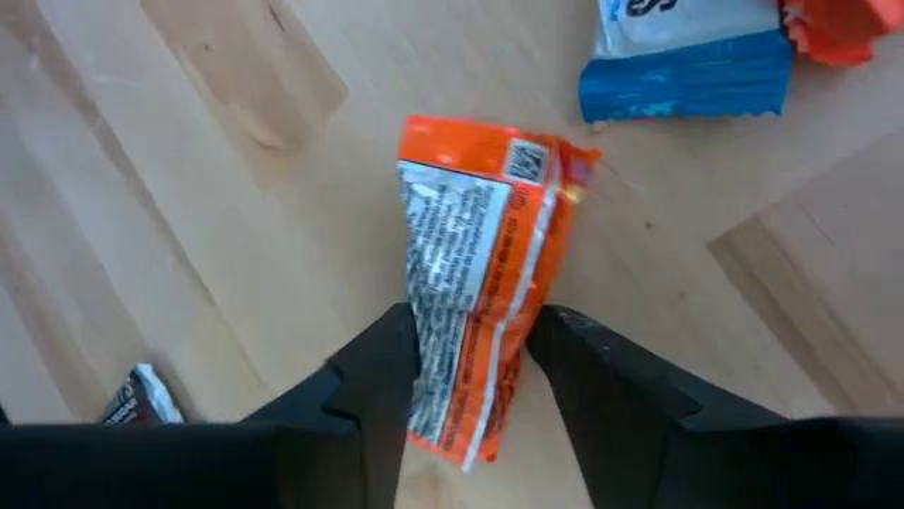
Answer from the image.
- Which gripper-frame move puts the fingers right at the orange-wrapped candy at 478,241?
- 0.005 m left, 0.026 m up, 0.011 m back
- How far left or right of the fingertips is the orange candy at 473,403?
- 0.005 m left
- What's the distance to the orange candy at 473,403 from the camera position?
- about 0.098 m
